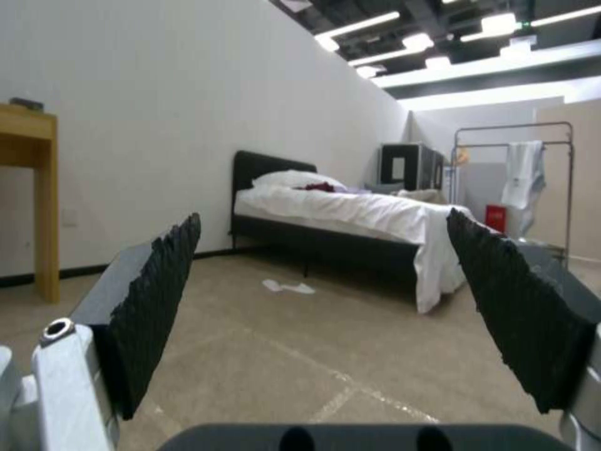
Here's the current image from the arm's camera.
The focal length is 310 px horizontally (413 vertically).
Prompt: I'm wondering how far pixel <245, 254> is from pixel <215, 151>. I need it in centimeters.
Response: around 85.6 centimeters

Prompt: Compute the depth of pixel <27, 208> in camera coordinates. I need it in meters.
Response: around 1.908 meters

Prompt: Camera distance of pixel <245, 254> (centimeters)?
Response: around 324.7 centimeters

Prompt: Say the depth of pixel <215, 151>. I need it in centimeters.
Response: around 294.6 centimeters

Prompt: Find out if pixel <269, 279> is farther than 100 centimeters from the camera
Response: yes

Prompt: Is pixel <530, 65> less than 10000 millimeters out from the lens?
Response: yes

